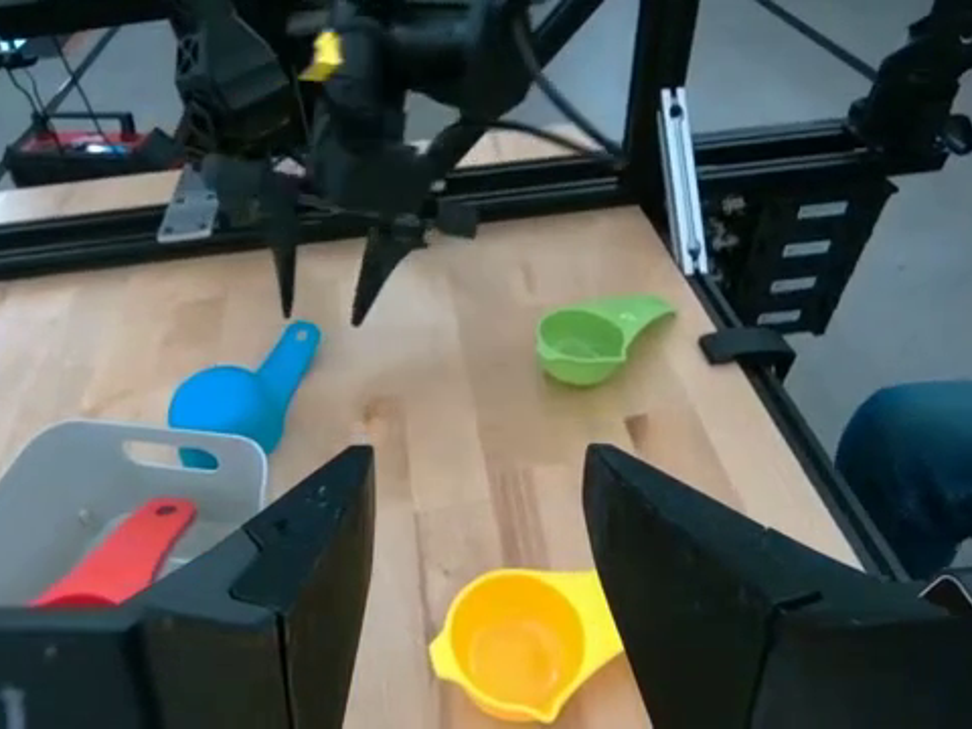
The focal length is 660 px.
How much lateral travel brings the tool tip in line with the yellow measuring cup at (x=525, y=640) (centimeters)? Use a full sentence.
For the fingers to line up with the yellow measuring cup at (x=525, y=640), the hand should shift 4 cm to the right.
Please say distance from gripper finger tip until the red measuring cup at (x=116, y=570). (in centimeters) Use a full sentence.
From the fingertips, the distance to the red measuring cup at (x=116, y=570) comes to 26 cm.
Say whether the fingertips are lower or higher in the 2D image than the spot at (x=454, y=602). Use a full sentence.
In the 2D image, the fingertips appear higher than the spot at (x=454, y=602).
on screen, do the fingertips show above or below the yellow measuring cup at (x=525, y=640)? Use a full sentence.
The fingertips appear above the yellow measuring cup at (x=525, y=640) in the image.
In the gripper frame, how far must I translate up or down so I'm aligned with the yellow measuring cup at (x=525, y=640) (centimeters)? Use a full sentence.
Relative to where the jaws point in the wrist view, the yellow measuring cup at (x=525, y=640) is 18 cm down.
